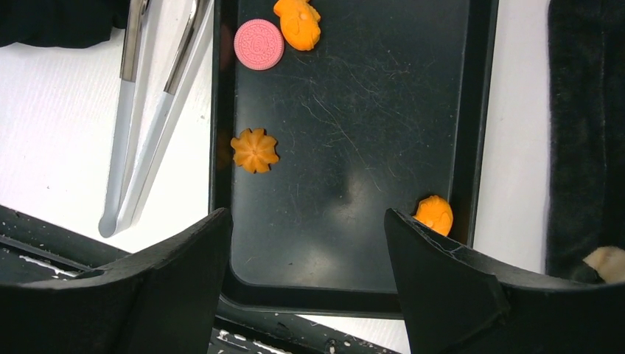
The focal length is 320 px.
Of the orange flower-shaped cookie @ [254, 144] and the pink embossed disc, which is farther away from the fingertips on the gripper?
pink embossed disc
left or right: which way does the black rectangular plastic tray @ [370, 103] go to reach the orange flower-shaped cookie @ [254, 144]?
left
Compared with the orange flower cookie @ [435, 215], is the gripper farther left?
yes
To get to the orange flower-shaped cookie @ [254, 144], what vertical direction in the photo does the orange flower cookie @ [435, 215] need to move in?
up
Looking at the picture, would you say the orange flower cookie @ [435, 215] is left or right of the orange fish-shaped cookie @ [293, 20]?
right
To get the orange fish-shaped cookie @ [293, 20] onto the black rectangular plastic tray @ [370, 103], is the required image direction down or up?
down
